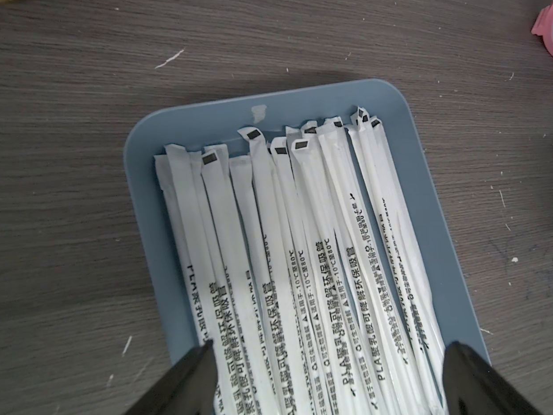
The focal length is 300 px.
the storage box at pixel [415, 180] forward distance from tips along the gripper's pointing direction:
15.1 centimeters
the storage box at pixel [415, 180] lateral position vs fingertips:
right by 7.3 centimeters
